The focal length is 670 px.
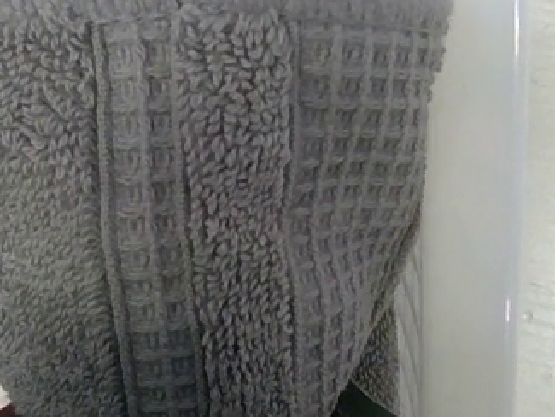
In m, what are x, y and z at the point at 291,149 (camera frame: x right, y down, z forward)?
(0.002, -0.007, 0.084)

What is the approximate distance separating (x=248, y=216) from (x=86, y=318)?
0.024m

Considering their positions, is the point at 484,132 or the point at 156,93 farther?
the point at 484,132

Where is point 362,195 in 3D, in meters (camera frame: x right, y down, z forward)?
(0.012, -0.002, 0.094)

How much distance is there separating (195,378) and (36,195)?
0.102 ft

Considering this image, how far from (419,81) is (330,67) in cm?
1.7

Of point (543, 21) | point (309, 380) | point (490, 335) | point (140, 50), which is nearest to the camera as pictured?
point (140, 50)

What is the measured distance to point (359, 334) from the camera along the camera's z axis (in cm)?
10.3

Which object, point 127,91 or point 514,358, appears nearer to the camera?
point 127,91

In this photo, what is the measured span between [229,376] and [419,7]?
0.181 feet

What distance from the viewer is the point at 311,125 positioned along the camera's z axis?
85 millimetres

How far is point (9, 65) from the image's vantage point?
0.074 m

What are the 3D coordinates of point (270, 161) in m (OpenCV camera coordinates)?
(-0.001, -0.006, 0.083)

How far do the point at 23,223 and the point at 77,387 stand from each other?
0.024 m

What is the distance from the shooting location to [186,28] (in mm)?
75

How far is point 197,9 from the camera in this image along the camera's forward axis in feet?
0.247

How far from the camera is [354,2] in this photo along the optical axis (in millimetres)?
83

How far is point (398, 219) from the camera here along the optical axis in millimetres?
102

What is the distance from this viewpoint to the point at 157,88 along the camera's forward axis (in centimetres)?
7.6

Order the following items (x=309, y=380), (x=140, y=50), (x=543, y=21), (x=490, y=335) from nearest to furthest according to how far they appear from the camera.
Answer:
(x=140, y=50) < (x=309, y=380) < (x=543, y=21) < (x=490, y=335)

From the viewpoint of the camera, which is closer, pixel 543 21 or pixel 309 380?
pixel 309 380

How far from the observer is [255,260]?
8.6cm
